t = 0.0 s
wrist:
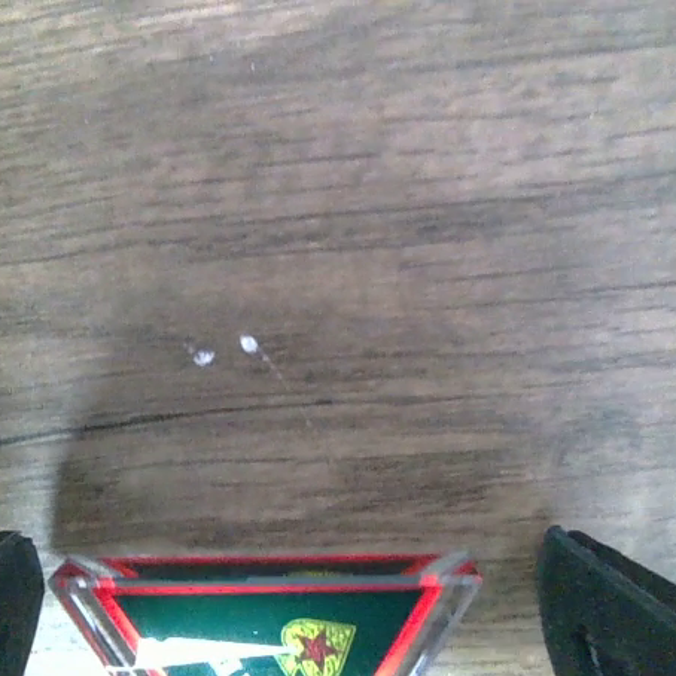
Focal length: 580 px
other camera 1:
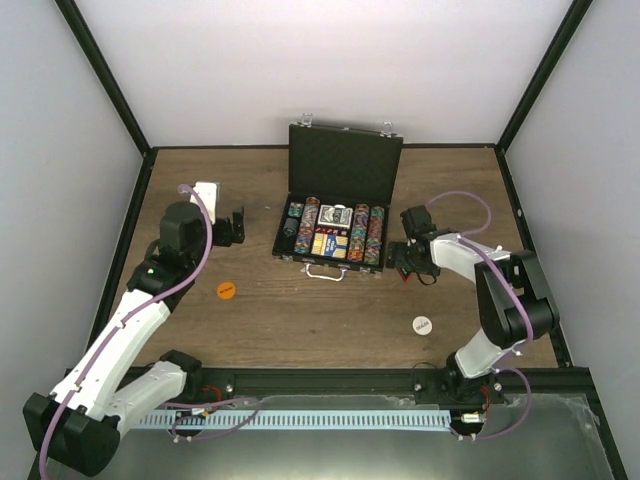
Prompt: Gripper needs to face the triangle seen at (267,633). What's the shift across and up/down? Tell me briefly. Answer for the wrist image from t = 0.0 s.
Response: 0.3 cm to the left and 1.2 cm down, roughly.

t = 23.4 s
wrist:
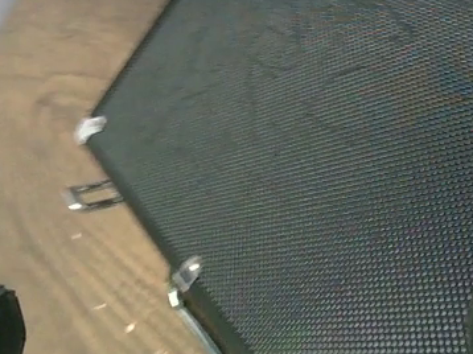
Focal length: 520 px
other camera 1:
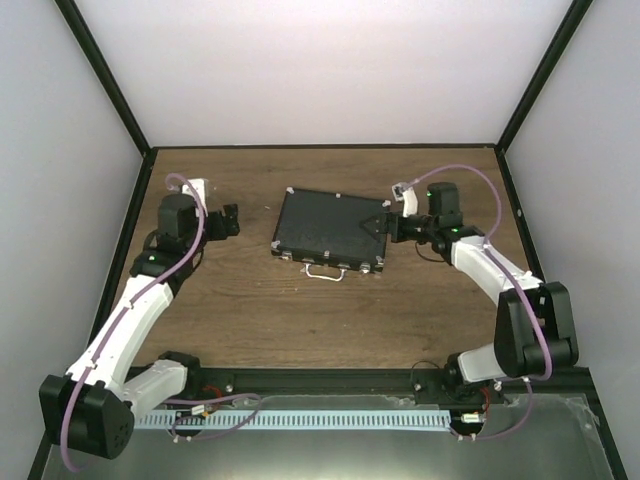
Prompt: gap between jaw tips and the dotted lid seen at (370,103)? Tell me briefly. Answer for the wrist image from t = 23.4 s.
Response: I'd put it at 13.4 cm.

